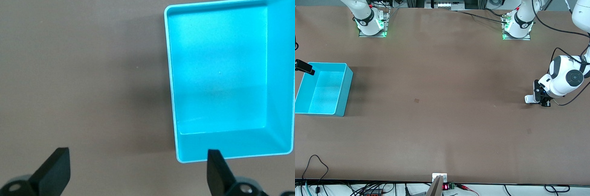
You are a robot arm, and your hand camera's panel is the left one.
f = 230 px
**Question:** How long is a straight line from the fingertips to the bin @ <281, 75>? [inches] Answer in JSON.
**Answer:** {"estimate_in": 16.5}

